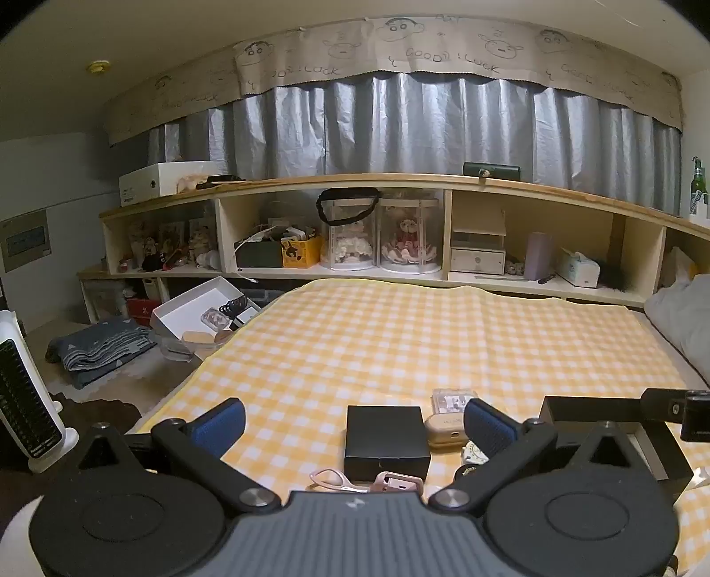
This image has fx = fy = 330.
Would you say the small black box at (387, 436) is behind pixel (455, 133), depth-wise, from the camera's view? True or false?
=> False.
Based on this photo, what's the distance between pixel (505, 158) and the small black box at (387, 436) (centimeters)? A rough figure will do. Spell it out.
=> One hundred centimetres.
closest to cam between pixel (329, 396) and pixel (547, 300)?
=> Pixel (329, 396).
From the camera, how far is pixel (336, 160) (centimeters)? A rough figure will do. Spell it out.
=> One hundred twelve centimetres.
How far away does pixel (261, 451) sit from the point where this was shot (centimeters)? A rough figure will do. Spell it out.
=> Forty centimetres.
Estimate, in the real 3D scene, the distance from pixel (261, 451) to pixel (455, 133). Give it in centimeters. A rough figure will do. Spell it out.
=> One hundred nine centimetres.
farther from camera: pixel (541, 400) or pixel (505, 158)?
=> Pixel (505, 158).
